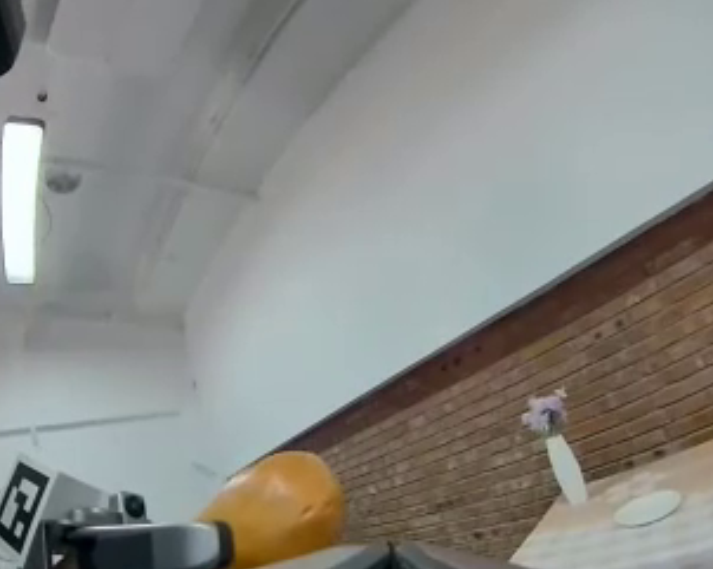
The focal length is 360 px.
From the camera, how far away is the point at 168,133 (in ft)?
7.014

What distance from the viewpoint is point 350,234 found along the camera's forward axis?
6.118 feet

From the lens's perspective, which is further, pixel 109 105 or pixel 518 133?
pixel 109 105

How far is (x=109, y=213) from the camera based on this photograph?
2.402 meters

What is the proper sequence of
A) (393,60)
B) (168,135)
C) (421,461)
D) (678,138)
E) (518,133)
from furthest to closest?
(168,135) → (393,60) → (421,461) → (518,133) → (678,138)

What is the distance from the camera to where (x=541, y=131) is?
1.222 m

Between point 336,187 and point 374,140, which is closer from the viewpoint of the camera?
point 374,140

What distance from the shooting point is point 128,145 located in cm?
209.1

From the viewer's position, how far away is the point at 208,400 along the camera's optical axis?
2967 millimetres

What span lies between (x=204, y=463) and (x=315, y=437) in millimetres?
1425

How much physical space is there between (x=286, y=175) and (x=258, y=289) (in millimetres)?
776

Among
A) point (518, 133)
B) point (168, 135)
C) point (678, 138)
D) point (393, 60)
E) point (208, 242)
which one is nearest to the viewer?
point (678, 138)

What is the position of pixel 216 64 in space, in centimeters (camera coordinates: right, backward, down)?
(-79.7, -192.7, -127.1)

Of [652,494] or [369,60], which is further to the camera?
[369,60]

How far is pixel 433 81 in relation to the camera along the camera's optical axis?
5.301 feet

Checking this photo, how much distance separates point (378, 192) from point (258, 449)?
1.889 meters

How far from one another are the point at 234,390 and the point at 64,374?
1.584m

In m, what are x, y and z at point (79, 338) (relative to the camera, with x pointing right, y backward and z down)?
(-2.536, -2.841, 0.370)

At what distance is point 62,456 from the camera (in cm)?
218.5

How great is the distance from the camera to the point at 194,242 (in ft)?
9.323

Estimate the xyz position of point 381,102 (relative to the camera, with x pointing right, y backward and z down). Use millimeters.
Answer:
(115, -1840, -953)

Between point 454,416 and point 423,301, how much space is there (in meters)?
0.535

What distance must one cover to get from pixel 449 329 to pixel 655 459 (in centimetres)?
90.6
